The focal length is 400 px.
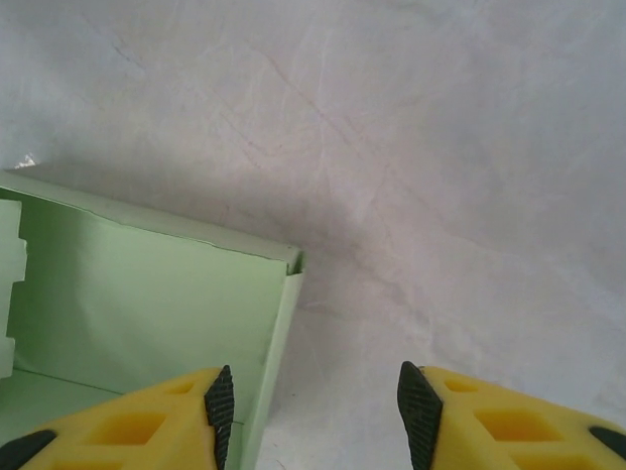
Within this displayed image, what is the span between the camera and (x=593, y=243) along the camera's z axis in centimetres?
18.6

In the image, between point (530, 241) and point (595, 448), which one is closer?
point (595, 448)

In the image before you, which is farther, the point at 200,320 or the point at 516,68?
the point at 200,320

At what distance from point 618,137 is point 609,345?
101mm

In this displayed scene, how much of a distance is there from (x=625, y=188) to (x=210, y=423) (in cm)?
20.3

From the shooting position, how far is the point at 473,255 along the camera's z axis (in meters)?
0.188

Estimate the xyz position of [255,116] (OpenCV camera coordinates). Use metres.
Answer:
(-0.026, -0.053, 0.178)

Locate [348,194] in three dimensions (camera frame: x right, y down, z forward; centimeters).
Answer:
(1.6, -1.9, 18.4)

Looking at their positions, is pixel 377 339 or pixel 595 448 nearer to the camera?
pixel 595 448

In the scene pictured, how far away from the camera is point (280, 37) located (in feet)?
0.561

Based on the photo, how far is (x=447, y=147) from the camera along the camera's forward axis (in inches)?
7.04

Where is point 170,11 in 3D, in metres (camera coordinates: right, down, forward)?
(-0.061, -0.096, 0.170)

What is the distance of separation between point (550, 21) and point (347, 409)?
20.4cm

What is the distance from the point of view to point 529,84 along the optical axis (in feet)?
0.568

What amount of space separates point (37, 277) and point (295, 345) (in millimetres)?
132

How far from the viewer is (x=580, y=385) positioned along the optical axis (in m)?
0.200

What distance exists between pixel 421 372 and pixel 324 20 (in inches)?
5.91

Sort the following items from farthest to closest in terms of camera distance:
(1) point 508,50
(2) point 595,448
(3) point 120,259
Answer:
1. (3) point 120,259
2. (1) point 508,50
3. (2) point 595,448

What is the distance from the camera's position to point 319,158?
7.11 inches

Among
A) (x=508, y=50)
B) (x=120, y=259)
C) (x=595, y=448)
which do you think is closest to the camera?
(x=595, y=448)

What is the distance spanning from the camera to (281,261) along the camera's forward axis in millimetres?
187

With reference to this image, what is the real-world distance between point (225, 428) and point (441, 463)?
0.046 meters

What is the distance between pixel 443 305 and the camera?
0.193 meters
